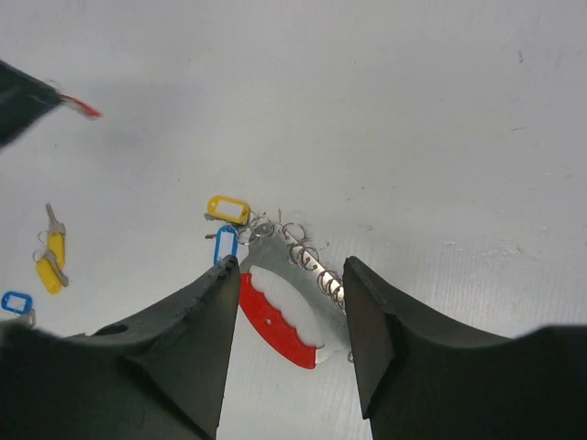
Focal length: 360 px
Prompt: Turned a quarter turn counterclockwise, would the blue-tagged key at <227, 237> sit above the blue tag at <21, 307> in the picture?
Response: Yes

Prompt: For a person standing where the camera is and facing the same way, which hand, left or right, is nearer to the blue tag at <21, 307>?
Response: Left

